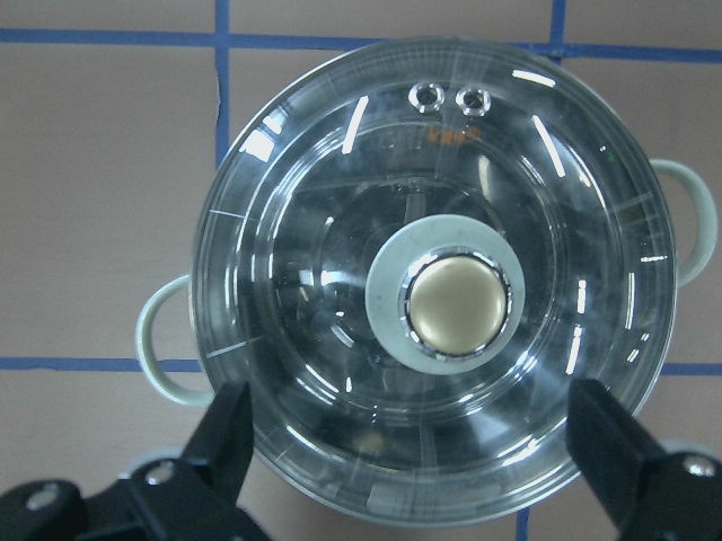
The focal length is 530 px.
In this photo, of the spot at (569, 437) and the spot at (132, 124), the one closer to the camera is the spot at (569, 437).
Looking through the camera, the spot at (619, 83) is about 38.6 centimeters away.
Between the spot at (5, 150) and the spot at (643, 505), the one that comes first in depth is the spot at (643, 505).
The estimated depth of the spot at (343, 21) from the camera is 37.4 centimeters.
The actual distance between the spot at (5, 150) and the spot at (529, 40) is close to 38.5 centimeters.
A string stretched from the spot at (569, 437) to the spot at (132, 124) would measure 35.6 centimeters.
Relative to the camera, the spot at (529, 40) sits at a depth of 38.0 centimeters.
